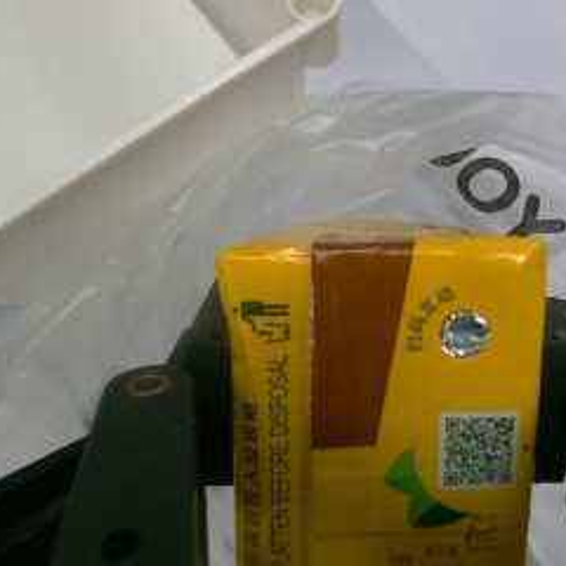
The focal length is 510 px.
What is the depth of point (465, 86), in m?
0.256
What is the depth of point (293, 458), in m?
0.074
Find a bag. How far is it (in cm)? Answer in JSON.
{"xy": [560, 175], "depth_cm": 22.9}
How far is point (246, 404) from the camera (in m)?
0.074
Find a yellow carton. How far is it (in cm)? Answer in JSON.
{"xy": [387, 312], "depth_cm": 7.0}
